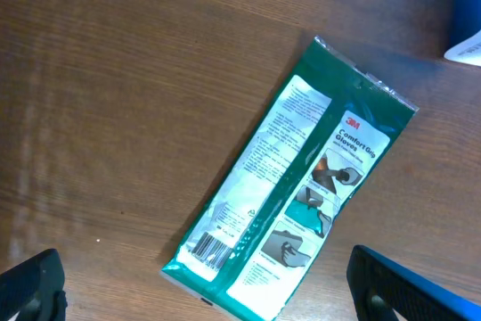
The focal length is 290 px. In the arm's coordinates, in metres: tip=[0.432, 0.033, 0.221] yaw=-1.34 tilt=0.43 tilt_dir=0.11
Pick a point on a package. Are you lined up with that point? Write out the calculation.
Package: pixel (336, 119)
Where the gripper would land: (196, 183)
Offset right in the image ≈ 0.155 m
Offset up in the image ≈ 0.074 m
Image right, in the arm's axes = (cos(yaw), sin(yaw)) = (cos(-1.34), sin(-1.34)) = (0.229, -0.973)
Image up, in the arm's axes = (-sin(yaw), cos(yaw)) = (0.973, 0.229)
Move = offset right · image right + offset up · image up = 0.155 · (0.229, -0.973) + 0.074 · (0.973, 0.229) = (0.107, -0.134) m
Target = tip + move = (0.432, 0.033) + (0.107, -0.134) = (0.539, -0.101) m
Length of the move = √(0.107² + (-0.134)²) = 0.171 m
Lined up (within 0.02 m)? 0.171 ≥ 0.02, so no
